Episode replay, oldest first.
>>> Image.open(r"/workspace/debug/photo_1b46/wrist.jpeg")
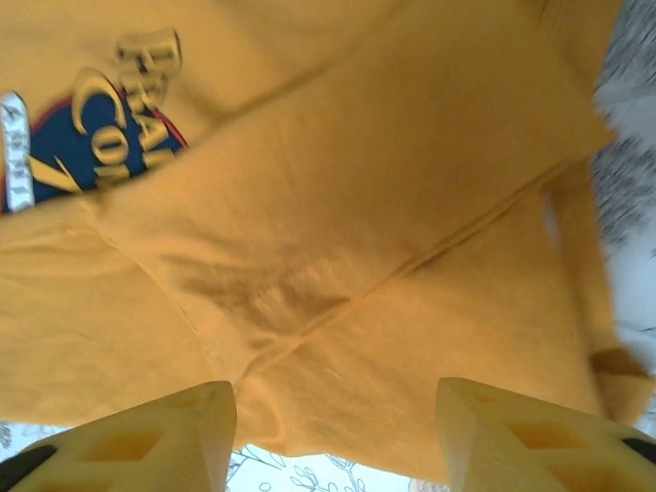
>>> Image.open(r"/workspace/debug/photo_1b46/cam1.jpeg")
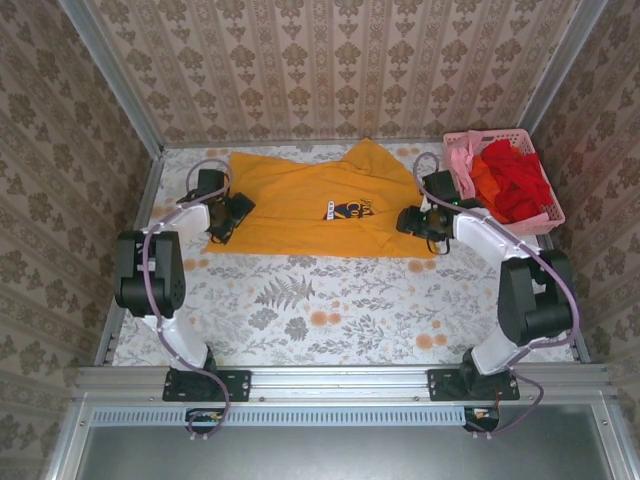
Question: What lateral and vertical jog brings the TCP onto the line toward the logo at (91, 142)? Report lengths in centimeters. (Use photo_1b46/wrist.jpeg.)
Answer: Shift it 12.8 centimeters to the left and 3.2 centimeters up.

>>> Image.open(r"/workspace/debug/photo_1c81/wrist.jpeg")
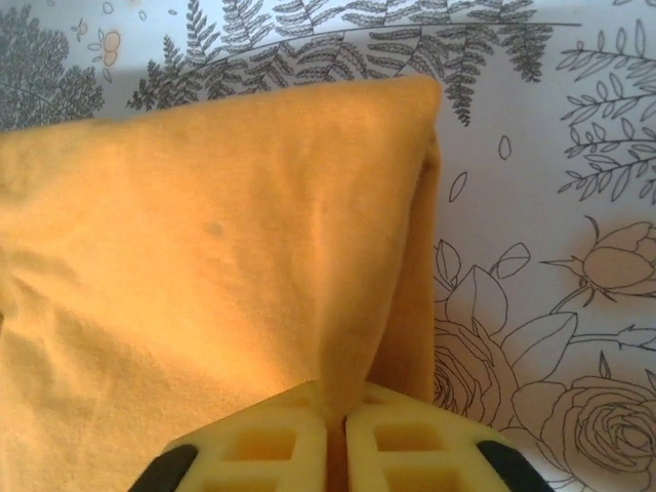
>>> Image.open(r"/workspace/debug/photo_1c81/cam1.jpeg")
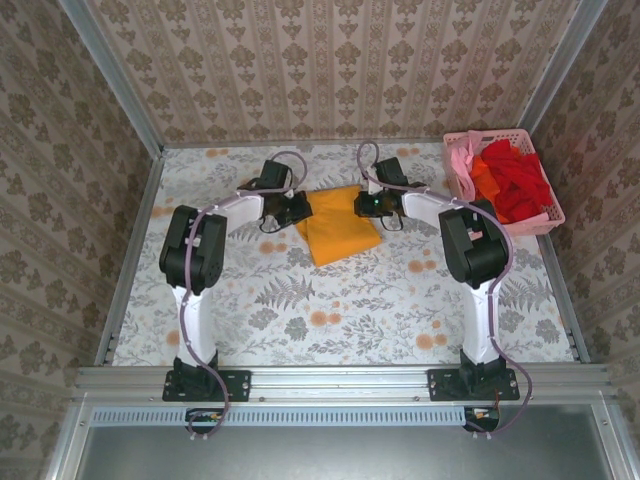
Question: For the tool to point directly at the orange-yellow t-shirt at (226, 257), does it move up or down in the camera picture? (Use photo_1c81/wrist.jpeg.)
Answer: The answer is up.

